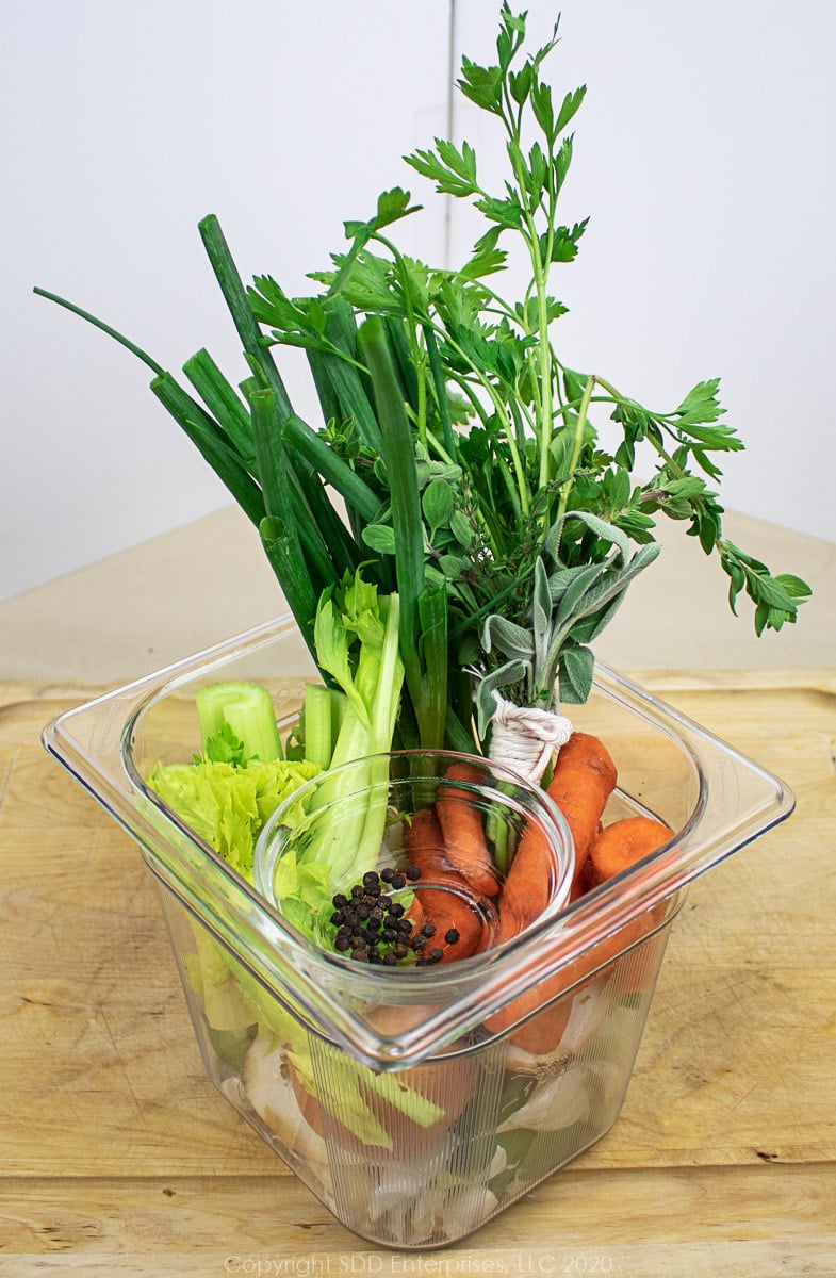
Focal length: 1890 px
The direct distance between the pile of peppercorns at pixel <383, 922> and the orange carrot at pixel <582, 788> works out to 9.8 cm.
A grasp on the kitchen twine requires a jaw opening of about 2.3 cm.
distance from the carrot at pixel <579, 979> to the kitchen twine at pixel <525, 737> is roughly 9.5 cm
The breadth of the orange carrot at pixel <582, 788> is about 2.2 cm.
